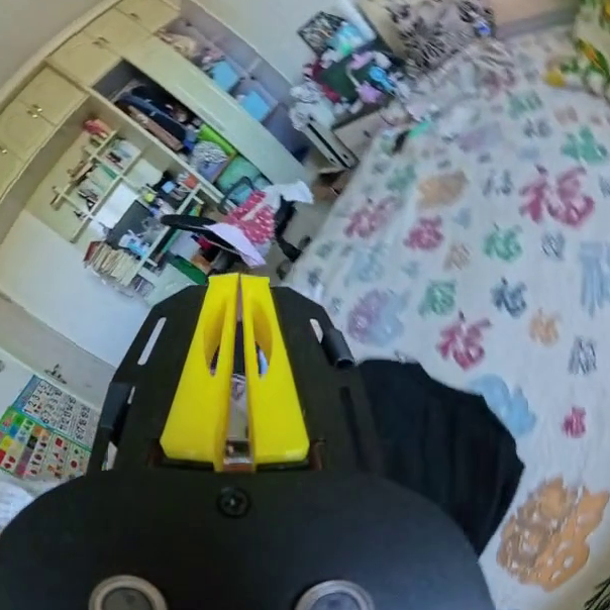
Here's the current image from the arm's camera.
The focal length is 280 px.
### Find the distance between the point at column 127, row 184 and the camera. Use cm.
Around 215 cm.

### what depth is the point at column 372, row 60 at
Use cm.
Around 130 cm.

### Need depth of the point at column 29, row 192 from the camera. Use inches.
Around 63 in.

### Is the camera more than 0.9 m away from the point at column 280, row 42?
Yes.

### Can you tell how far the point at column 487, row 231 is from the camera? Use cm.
Around 61 cm.

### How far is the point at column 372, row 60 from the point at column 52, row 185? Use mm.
Around 2815 mm.

